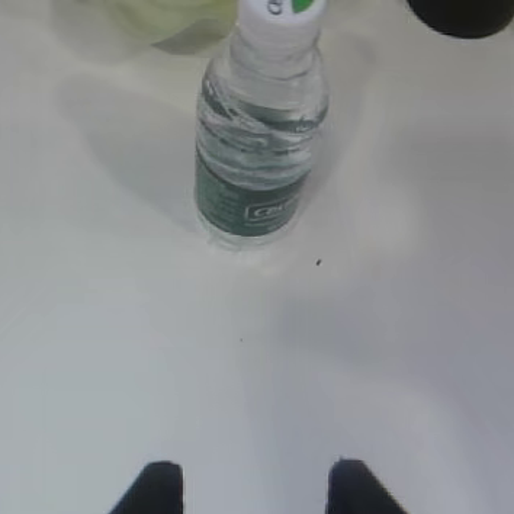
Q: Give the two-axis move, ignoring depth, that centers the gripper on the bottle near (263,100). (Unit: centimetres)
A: right 0.5, up 5.3
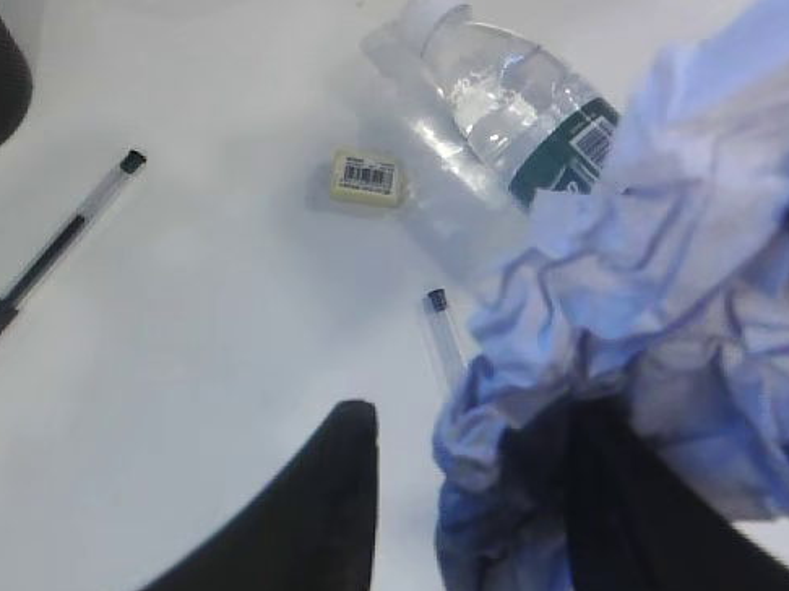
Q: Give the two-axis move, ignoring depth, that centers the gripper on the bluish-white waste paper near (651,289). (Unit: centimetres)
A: right 2.0, up 3.5
